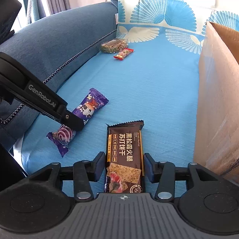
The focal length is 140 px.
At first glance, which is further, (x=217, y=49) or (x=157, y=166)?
(x=217, y=49)

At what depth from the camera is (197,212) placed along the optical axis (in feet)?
0.13

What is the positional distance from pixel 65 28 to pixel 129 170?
344 millimetres

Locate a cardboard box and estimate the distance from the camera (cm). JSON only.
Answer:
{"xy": [222, 103], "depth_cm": 9.4}

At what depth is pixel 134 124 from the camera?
162 millimetres

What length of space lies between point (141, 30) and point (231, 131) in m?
0.56

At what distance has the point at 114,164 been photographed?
0.13 m

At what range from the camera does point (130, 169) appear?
0.13 metres

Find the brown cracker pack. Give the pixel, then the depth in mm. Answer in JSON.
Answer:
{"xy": [123, 146], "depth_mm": 145}

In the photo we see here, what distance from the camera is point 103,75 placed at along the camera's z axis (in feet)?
1.02

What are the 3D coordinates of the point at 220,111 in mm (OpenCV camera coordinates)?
(90, -8, 99)

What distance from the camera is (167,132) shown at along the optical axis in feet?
0.63

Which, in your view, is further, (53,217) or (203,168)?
(203,168)

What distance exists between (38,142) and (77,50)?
0.26 m

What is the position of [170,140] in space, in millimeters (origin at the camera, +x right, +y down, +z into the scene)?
(71, 29, 184)

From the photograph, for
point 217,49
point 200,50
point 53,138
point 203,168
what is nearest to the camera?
point 203,168

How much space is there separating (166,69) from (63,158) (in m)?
0.29

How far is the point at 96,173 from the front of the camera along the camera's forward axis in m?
0.09

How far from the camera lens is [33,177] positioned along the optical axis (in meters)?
0.07
